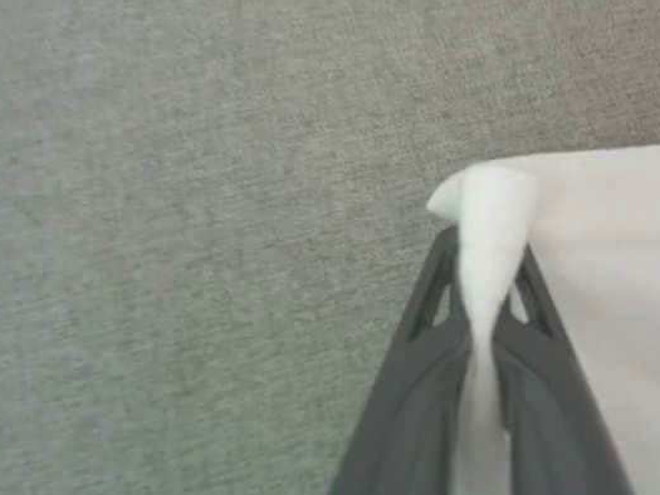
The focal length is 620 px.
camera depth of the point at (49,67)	6.8 inches.
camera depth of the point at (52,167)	6.5 inches.
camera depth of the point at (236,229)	5.8 inches.
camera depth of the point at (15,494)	5.7 inches.
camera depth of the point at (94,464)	5.6 inches.
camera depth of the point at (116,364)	5.8 inches.
